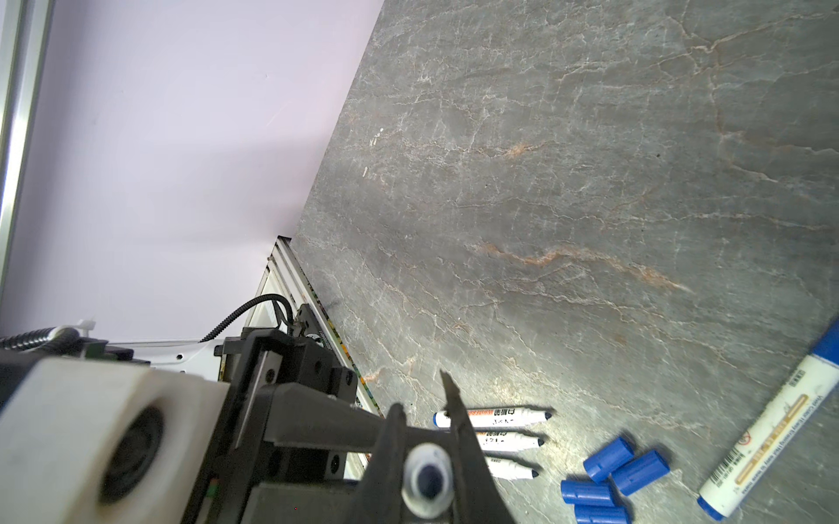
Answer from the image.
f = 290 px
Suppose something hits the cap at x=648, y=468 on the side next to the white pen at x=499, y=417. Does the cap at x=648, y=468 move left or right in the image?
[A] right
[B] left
A
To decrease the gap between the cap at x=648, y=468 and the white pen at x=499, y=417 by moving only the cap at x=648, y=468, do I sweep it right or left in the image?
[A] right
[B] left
B
